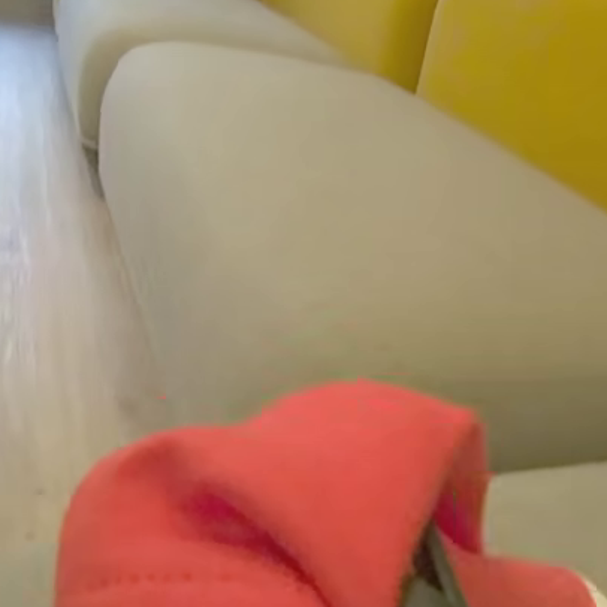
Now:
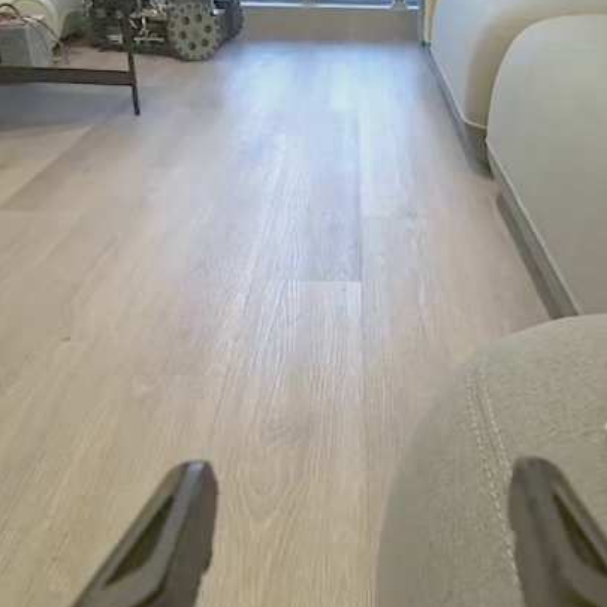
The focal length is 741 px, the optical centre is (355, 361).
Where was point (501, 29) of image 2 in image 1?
[109, 45]
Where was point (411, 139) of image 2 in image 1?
[27, 150]
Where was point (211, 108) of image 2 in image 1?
out of view
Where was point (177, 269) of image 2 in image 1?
out of view
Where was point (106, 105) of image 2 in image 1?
out of view
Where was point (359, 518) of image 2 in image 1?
out of view
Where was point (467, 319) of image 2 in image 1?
[57, 387]
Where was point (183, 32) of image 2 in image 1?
out of view
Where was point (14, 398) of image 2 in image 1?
out of view
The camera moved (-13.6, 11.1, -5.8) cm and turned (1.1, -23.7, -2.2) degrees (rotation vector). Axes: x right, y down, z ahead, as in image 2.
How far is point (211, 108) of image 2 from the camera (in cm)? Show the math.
In image 1: out of view, so can't triangulate
Depth ≈ 220.9 cm
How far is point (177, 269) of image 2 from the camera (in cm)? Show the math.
In image 1: out of view, so can't triangulate
Depth ≈ 125.5 cm
